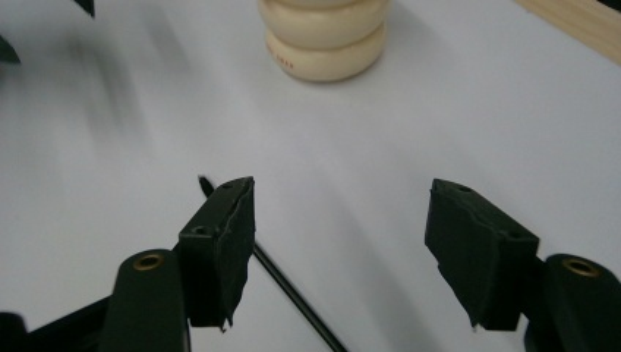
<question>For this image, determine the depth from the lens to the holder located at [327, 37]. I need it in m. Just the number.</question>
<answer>0.222</answer>
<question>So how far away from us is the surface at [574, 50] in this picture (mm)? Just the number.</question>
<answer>263</answer>
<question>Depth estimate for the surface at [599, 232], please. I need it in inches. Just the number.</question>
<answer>7.4</answer>
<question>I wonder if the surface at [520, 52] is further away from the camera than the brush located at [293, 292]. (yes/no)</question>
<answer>Yes</answer>
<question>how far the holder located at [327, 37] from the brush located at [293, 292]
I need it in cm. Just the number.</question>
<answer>17.1</answer>
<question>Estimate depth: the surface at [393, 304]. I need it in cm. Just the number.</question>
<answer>18.0</answer>
